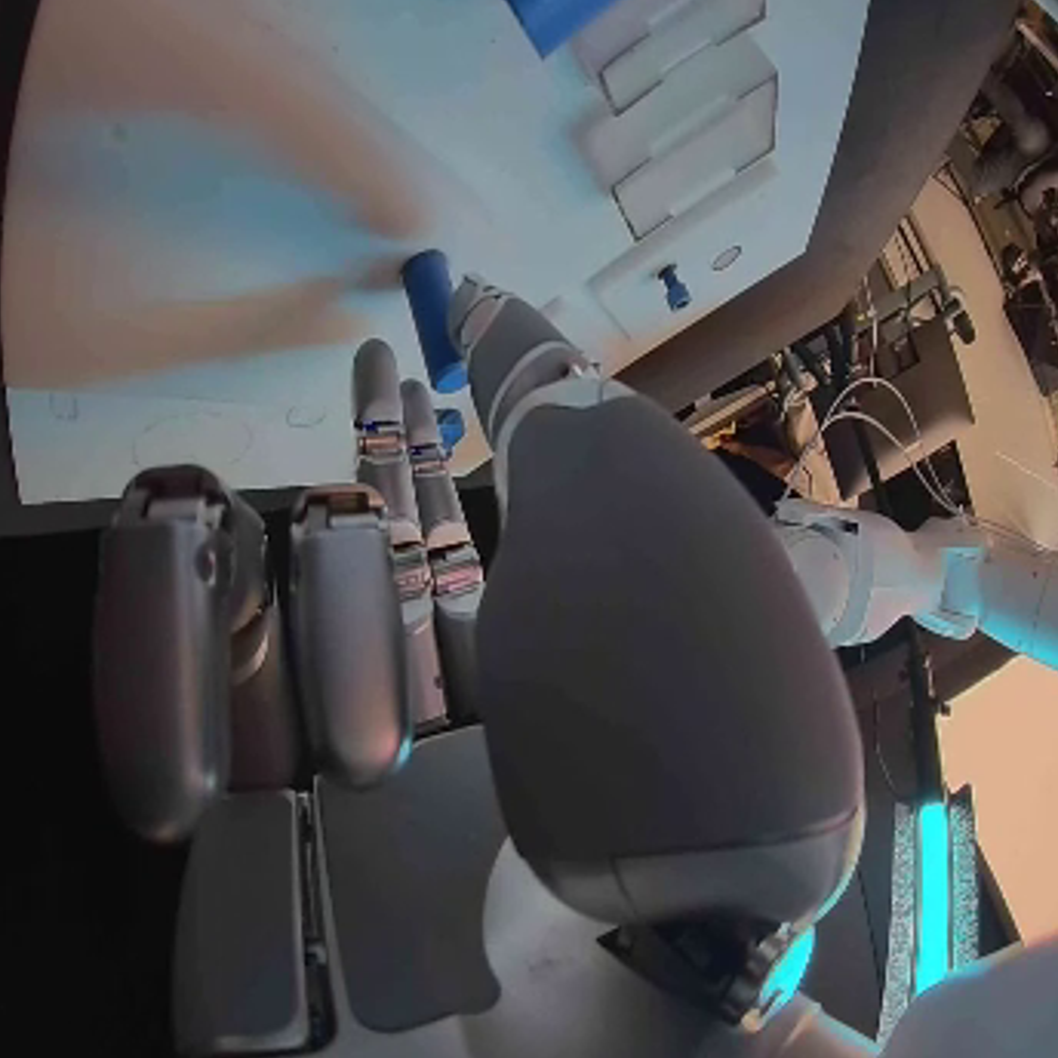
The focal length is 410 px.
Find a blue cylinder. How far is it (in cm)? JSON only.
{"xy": [425, 278], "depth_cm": 13.0}
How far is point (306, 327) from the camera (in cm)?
15.0
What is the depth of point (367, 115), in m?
0.091
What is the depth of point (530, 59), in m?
0.094
